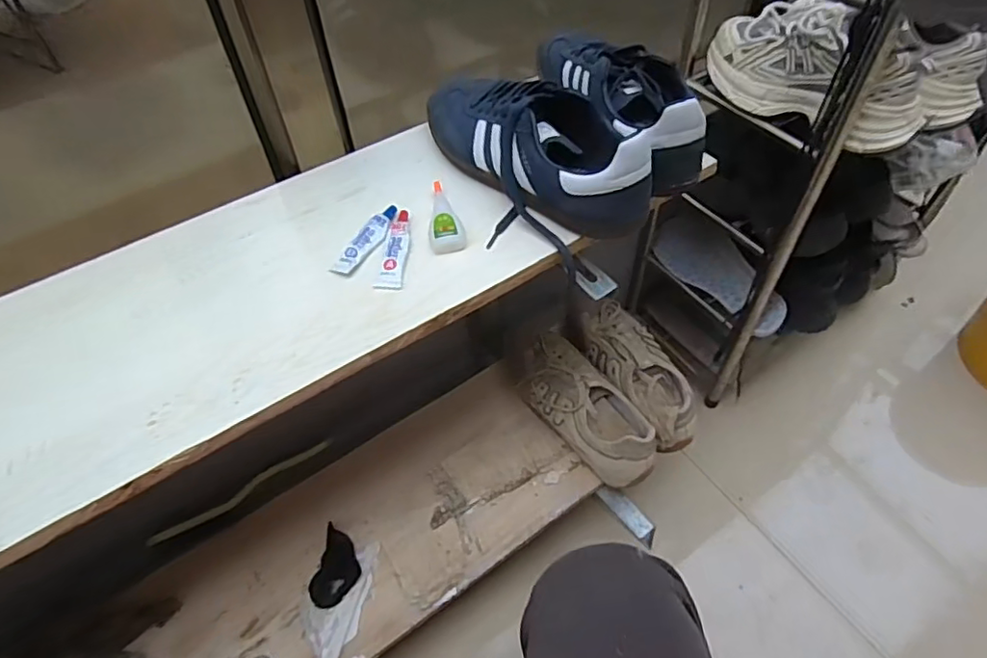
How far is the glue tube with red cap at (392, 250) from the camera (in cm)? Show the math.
Edges: (403, 209), (387, 290)
True size parallel to the image plane ≈ 7.5 cm
Size in pixels = √((403 - 387)² + (290 - 209)²) = 83 px
Focal length ≈ 610 px
Depth = focal length · true size / size in pixels = 610 · 7.5 / 83 = 55.1 cm
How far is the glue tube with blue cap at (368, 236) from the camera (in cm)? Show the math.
Edges: (396, 206), (337, 275)
True size parallel to the image plane ≈ 8.4 cm
Size in pixels = √((396 - 337)² + (275 - 206)²) = 91 px
Depth = focal length · true size / size in pixels = 610 · 8.4 / 91 = 56.3 cm
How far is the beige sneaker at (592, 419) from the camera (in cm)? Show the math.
Edges: (519, 342), (646, 475)
True size parallel to the image plane ≈ 25.5 cm
Size in pixels = √((646 - 519)² + (475 - 342)²) = 184 px
Depth = focal length · true size / size in pixels = 610 · 25.5 / 184 = 84.5 cm
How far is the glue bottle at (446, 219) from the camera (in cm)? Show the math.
Edges: (438, 181), (450, 253)
True size parallel to the image plane ≈ 7.0 cm
Size in pixels = √((450 - 438)² + (253 - 181)²) = 73 px
Depth = focal length · true size / size in pixels = 610 · 7.0 / 73 = 58.5 cm
